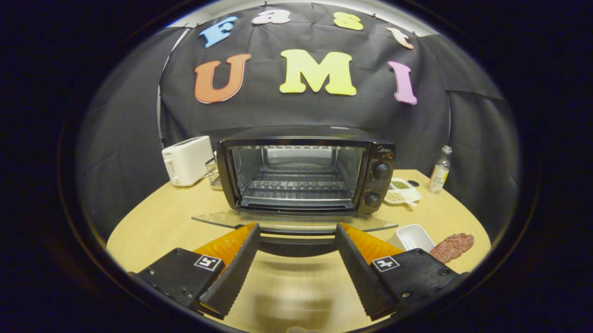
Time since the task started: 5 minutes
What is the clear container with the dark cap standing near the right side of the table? It is a bottle.
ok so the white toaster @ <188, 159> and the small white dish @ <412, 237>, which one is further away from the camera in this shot The white toaster
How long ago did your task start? The task started 5 minutes ago.
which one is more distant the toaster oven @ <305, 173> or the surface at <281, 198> The toaster oven @ <305, 173>
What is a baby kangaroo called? A joey
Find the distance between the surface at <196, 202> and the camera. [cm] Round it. 35 centimeters
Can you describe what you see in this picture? A black toaster oven with its door open sits on a light wooden table between a white appliance and some dishes, with gripper fingers in front and colorful letters on a black curtain behind.
